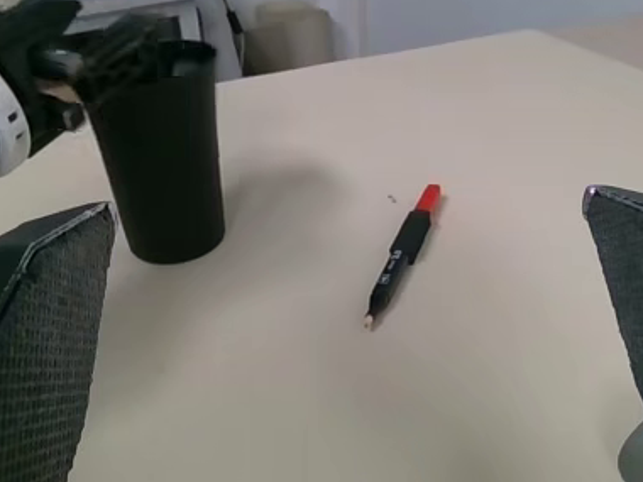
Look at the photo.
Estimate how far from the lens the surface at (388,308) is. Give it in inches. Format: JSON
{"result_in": 13.3}

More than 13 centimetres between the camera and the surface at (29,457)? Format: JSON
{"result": false}

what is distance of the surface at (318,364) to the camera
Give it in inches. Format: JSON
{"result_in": 12.1}

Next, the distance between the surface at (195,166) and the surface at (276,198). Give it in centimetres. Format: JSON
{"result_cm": 9.2}

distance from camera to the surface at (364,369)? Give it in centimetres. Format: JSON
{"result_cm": 30.4}

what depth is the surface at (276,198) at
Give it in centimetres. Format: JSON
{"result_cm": 43.9}

